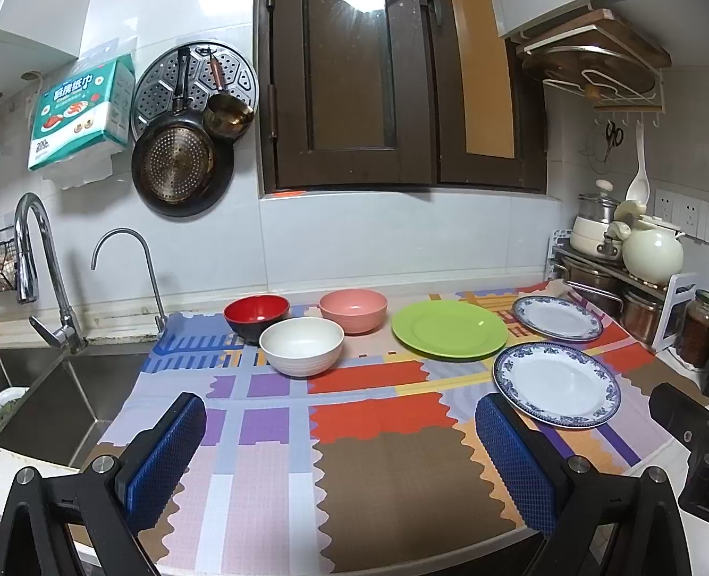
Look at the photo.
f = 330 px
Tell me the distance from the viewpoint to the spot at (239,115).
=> about 512 mm
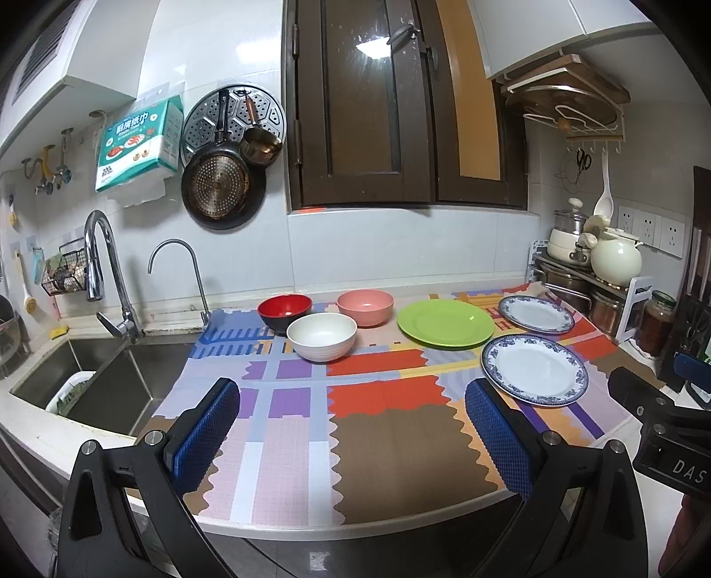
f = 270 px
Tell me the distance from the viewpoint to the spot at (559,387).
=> about 336 mm
